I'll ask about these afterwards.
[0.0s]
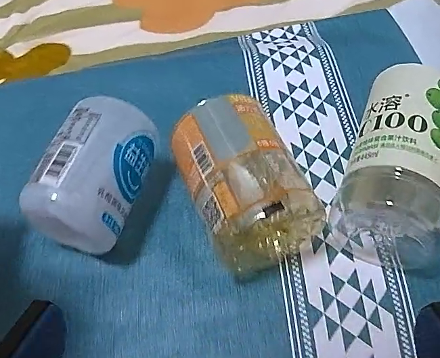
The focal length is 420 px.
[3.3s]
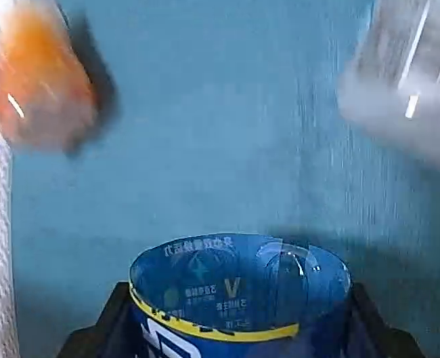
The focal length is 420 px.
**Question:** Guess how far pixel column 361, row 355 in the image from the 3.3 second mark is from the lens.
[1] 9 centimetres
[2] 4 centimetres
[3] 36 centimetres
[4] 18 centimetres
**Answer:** [1] 9 centimetres

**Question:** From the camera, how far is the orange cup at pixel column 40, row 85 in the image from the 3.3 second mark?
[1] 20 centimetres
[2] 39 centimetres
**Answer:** [1] 20 centimetres

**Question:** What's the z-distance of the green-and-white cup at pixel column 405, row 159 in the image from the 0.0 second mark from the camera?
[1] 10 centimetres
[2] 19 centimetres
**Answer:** [2] 19 centimetres

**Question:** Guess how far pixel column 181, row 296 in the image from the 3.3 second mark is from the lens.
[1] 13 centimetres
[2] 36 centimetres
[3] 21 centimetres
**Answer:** [1] 13 centimetres

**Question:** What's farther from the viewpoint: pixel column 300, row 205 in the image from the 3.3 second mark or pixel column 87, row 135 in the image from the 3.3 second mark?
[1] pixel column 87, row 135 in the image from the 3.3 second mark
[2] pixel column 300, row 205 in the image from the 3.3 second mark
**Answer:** [1] pixel column 87, row 135 in the image from the 3.3 second mark

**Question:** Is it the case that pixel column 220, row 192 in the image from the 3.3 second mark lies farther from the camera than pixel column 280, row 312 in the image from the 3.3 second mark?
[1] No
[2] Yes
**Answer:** [2] Yes

